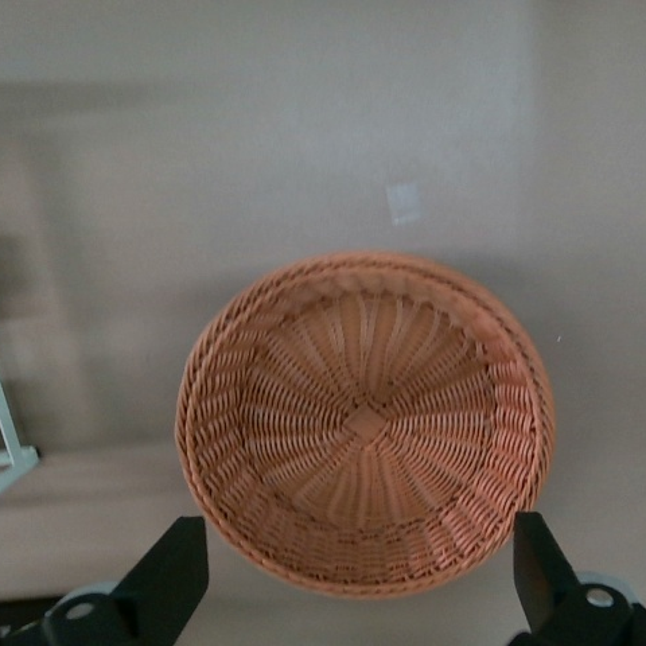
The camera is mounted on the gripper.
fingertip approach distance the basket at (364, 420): 28.0cm
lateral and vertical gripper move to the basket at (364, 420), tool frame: 1.4cm to the left, 7.2cm down
